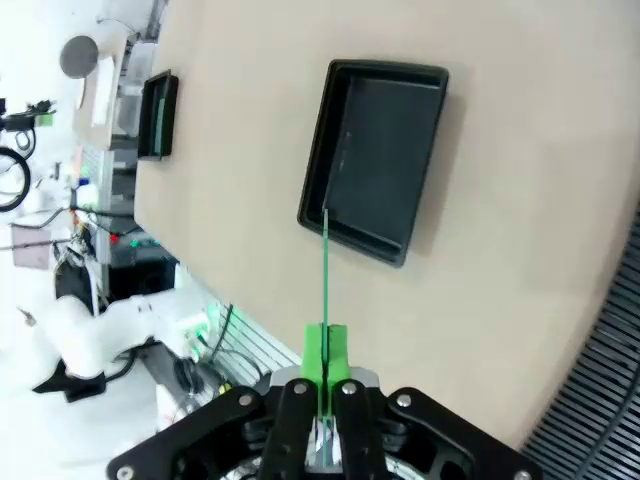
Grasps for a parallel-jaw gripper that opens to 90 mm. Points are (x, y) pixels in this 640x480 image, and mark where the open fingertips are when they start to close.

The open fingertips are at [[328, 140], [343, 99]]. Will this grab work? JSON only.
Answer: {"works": false, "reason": "too_narrow"}

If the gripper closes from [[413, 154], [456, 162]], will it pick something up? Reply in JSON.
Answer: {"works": true}

